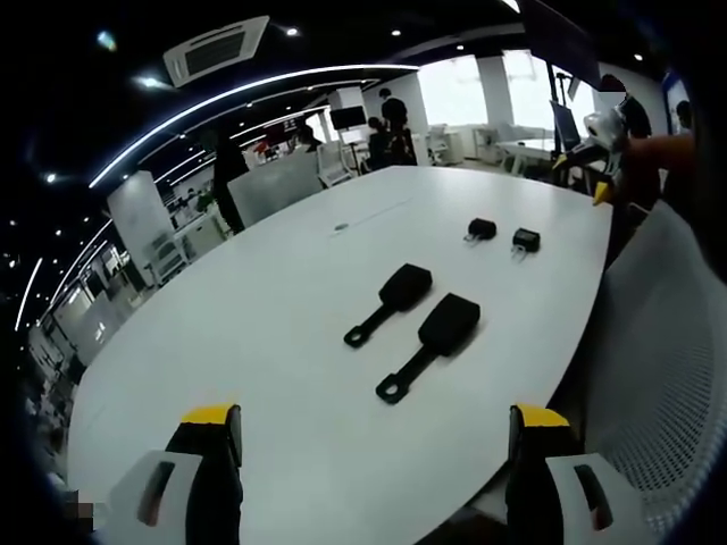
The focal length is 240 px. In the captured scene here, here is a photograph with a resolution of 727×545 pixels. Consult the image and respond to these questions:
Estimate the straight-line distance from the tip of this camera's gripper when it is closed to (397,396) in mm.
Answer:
140

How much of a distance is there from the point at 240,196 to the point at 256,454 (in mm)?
1133

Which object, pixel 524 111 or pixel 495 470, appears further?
pixel 524 111

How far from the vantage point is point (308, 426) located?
0.772 feet

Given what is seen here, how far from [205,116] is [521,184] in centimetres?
599.7

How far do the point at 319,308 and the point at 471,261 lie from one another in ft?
0.896

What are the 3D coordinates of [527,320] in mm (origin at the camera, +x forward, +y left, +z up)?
(271, -203, -42)

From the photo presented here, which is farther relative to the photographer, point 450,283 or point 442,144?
point 442,144

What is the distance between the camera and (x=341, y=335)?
33.5cm

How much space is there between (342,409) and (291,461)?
0.088m

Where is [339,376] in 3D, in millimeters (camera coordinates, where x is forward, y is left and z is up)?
(282, 43, -108)

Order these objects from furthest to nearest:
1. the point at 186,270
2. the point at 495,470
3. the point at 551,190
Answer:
the point at 186,270 → the point at 551,190 → the point at 495,470

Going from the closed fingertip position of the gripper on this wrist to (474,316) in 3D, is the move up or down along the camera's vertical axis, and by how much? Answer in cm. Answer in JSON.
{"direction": "up", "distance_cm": 2.6}

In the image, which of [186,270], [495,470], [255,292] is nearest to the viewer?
[495,470]

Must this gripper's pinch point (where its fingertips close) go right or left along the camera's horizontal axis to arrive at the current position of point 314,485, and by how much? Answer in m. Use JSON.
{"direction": "left", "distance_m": 0.064}

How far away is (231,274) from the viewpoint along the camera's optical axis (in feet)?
2.007

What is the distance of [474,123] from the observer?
3635 millimetres

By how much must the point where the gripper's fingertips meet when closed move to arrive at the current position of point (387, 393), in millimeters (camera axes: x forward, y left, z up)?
(130, -12, -56)

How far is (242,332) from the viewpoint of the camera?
0.393 m

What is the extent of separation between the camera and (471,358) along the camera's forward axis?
256mm

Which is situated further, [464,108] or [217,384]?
[464,108]

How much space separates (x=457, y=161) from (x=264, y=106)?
4.825 metres

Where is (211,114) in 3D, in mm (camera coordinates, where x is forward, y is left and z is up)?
(3301, 3573, 3852)

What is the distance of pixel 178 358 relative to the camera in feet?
1.227

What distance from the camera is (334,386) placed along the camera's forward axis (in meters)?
0.272

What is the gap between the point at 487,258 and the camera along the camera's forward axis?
39.0 cm

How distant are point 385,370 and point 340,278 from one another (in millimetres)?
223
